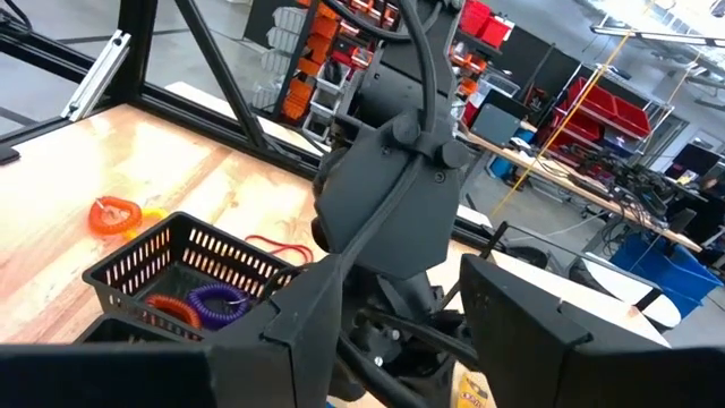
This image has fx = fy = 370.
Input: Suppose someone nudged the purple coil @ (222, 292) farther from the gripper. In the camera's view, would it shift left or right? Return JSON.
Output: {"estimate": "left"}
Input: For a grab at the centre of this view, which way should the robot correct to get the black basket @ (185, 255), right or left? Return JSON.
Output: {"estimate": "left"}
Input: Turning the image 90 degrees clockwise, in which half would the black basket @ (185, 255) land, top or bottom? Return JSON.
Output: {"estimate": "top"}
